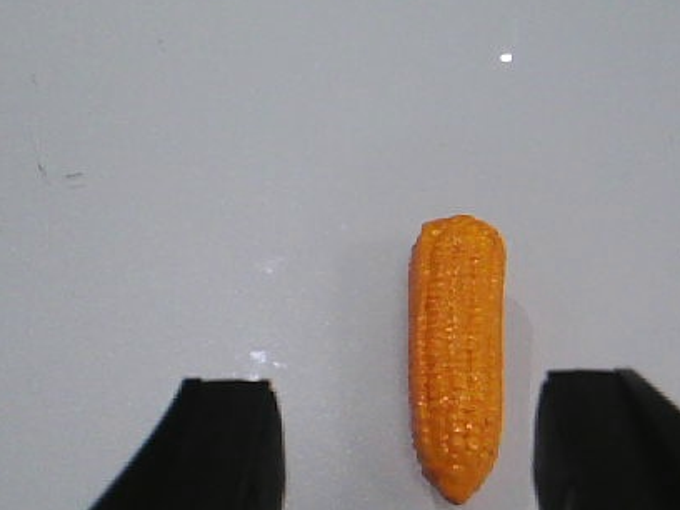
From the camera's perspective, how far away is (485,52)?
1.753 feet

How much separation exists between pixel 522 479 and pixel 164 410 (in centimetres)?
16.0

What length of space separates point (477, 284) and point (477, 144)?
13.8 cm

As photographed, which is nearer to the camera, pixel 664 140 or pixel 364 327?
pixel 364 327

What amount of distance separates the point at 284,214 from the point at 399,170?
0.07 metres

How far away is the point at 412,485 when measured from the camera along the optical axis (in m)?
0.35

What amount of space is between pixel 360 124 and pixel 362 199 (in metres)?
0.06

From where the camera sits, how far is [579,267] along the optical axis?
0.42 meters

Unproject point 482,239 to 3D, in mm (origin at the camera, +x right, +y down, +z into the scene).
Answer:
(67, -7, 382)

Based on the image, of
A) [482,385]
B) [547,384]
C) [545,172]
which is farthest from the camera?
[545,172]

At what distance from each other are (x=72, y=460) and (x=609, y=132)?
1.100ft

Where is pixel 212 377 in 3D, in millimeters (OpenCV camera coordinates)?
(-57, 55, 380)

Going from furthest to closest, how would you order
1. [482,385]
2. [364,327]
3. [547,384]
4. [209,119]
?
1. [209,119]
2. [364,327]
3. [482,385]
4. [547,384]

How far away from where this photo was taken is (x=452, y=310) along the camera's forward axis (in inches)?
14.14

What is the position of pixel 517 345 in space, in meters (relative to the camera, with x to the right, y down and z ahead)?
(0.085, 0.043, 0.391)

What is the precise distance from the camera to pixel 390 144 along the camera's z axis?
19.18 inches

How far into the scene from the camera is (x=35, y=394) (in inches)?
15.76

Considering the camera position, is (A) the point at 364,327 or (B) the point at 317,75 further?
(B) the point at 317,75

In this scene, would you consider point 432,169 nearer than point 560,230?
No

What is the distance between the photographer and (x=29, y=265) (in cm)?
45.1

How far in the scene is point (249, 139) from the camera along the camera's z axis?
1.647ft

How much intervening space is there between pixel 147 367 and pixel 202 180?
0.411ft

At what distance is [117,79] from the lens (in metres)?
0.55
